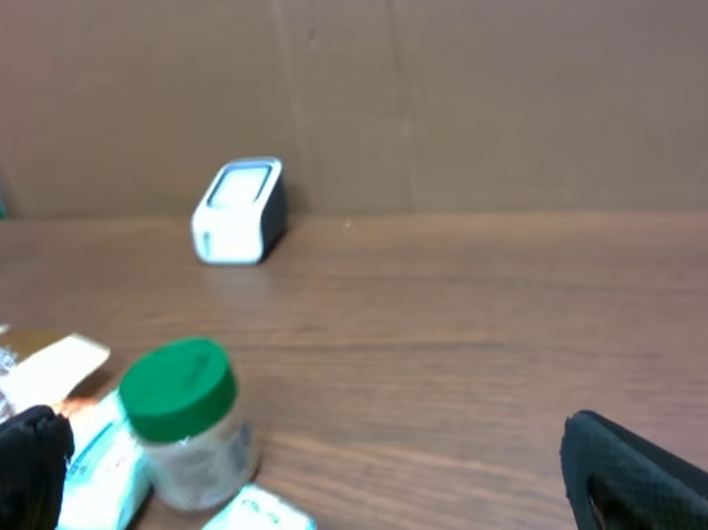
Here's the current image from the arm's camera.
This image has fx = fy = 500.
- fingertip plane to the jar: 0.146 metres
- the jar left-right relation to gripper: Left
